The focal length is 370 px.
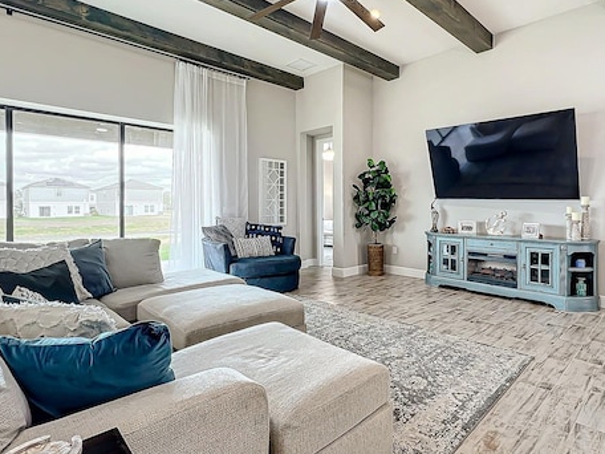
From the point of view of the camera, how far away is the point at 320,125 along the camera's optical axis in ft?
20.2

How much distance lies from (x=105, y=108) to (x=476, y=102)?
4778 millimetres

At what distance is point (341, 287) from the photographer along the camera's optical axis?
519 centimetres

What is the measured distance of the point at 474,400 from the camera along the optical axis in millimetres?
2200

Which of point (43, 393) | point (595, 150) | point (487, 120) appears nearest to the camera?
point (43, 393)

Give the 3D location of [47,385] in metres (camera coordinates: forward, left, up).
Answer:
(1.17, 0.73, -0.45)

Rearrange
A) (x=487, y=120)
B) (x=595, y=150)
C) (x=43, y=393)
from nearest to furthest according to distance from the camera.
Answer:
1. (x=43, y=393)
2. (x=595, y=150)
3. (x=487, y=120)

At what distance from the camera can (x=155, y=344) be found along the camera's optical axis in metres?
1.22

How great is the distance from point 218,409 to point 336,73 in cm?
553

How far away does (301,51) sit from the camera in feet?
17.1

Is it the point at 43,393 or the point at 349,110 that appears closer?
the point at 43,393

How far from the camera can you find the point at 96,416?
3.62 feet

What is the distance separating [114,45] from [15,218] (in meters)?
2.33

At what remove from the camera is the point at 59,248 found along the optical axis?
2.96 meters

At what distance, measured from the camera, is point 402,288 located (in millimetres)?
5004

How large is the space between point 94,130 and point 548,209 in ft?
18.9

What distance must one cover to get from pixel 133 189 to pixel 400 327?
156 inches

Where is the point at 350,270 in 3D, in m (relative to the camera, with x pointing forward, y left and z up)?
(5.95, -0.81, -0.67)

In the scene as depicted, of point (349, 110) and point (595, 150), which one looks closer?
point (595, 150)

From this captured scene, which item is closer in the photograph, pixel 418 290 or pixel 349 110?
pixel 418 290

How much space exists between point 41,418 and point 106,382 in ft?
0.66

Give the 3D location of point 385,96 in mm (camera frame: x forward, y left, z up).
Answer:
(5948, -1397, 2179)

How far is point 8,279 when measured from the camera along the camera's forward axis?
2.56m
